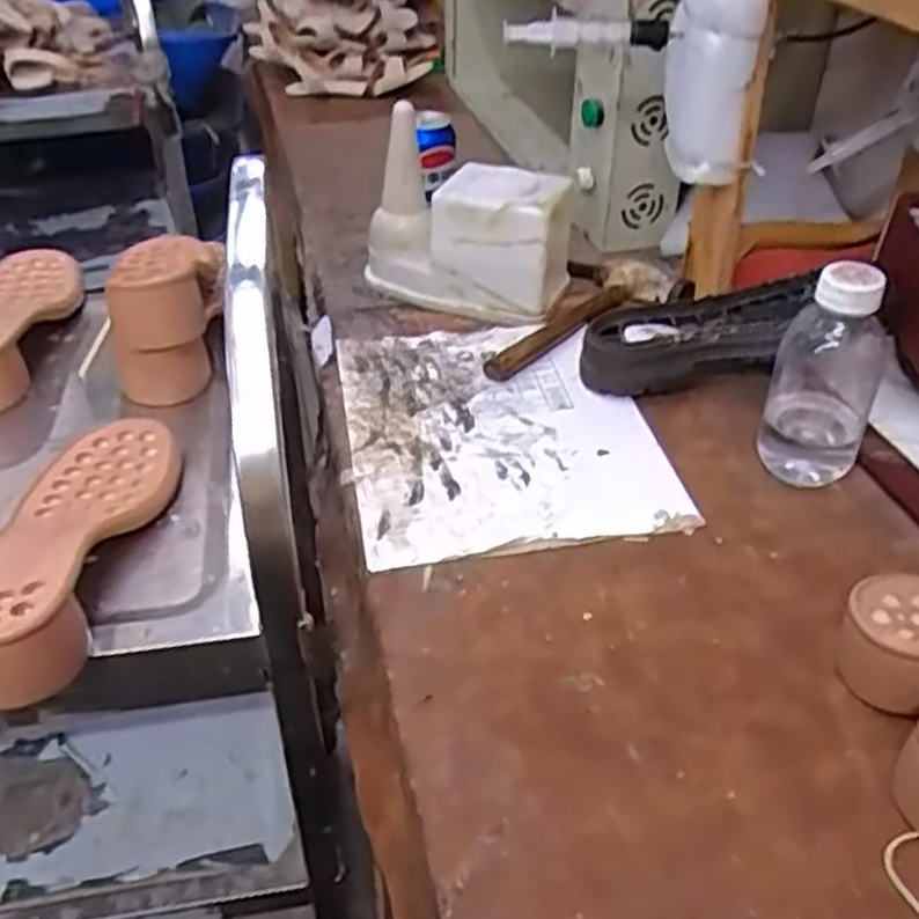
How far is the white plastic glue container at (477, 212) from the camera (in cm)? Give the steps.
Endpoints: (368, 233), (568, 274)
True size ≈ 19.6 cm
Apparent size = √((568 - 368)² + (274 - 233)²) = 204 px
Focal length ≈ 900 px
Depth = focal length · true size / apparent size = 900 · 19.6 / 204 = 86.5 cm
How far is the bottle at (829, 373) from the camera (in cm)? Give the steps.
Endpoints: (861, 261), (790, 485)
True size ≈ 16.5 cm
Apparent size = √((861 - 790)² + (485 - 261)²) = 235 px
Depth = focal length · true size / apparent size = 900 · 16.5 / 235 = 63.2 cm
